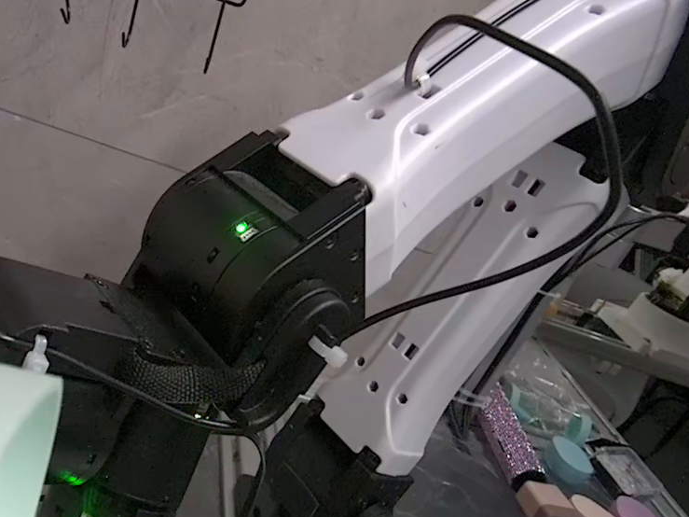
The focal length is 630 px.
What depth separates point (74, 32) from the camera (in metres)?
0.58

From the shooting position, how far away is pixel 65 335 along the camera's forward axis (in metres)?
0.18

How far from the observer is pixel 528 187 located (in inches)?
15.40

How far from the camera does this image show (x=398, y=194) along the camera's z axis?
0.842 ft

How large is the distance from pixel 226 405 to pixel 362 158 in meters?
0.10

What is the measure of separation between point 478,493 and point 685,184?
41.0cm

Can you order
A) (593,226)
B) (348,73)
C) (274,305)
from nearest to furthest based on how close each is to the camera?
(274,305) < (593,226) < (348,73)

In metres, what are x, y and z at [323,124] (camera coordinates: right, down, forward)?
(-0.012, -0.050, 0.271)

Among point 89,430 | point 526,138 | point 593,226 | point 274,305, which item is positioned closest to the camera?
point 89,430

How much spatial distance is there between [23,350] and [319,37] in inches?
20.37

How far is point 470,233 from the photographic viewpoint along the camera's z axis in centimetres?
39.9

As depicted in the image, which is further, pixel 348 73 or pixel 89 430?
pixel 348 73

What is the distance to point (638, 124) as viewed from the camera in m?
0.37

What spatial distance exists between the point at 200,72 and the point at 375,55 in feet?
0.54

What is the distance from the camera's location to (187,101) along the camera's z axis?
0.63 metres

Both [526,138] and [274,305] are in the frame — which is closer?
[274,305]

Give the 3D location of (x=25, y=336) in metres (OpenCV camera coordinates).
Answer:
(-0.093, 0.020, 0.167)

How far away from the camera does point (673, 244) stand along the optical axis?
2.580 feet

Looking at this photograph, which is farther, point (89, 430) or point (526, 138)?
point (526, 138)

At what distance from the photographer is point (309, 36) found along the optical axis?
632mm

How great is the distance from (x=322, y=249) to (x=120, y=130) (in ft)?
1.53

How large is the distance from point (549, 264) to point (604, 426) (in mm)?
651

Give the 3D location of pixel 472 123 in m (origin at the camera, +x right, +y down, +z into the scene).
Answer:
(0.044, -0.048, 0.279)
